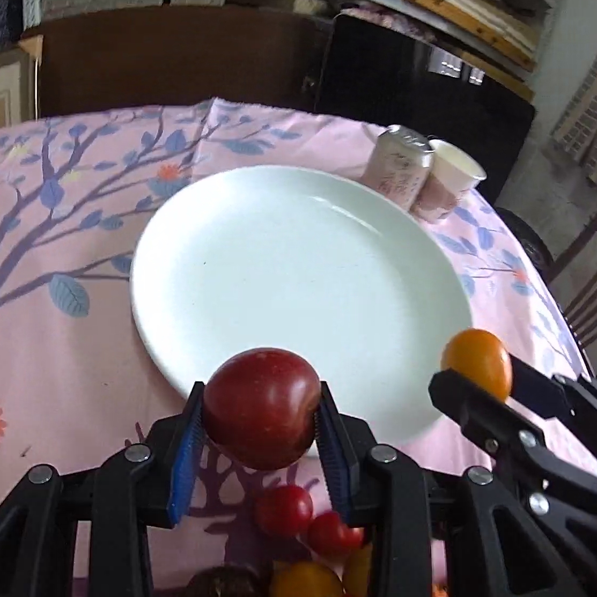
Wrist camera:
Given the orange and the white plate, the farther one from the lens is the white plate.
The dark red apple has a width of 0.035 metres.
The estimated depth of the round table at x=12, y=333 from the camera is 0.188 metres.
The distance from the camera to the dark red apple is 0.091 metres.
